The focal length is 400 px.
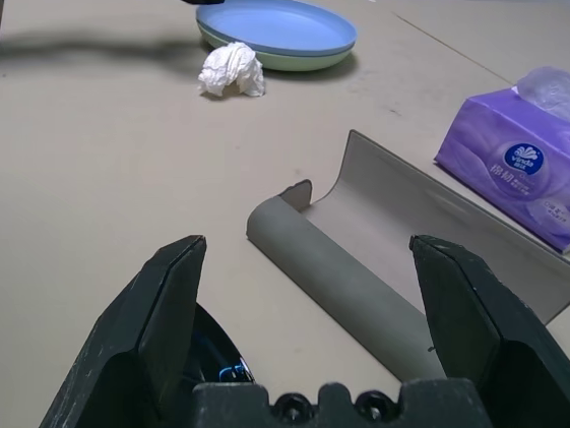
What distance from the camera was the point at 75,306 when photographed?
185 millimetres

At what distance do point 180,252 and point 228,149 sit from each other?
0.695 feet

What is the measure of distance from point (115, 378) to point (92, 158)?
23.2 centimetres

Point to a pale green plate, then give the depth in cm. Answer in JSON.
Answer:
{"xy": [298, 62], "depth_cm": 41.3}

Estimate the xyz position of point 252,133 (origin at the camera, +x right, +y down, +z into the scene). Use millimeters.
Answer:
(-27, -67, 332)

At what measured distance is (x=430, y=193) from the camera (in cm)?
23.8

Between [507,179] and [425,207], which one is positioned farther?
[507,179]

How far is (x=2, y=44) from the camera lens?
36.7cm

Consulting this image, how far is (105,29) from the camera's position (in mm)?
435

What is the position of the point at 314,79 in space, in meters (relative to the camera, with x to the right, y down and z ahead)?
(0.032, -0.146, 0.437)

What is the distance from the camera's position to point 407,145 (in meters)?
0.365

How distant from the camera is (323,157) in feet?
1.065

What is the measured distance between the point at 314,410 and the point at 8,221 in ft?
0.731

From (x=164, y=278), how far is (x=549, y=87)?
0.335 metres

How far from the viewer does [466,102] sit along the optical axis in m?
0.310

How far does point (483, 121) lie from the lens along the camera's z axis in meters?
0.304

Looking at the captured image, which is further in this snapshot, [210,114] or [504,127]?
[210,114]

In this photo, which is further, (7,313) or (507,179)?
(507,179)
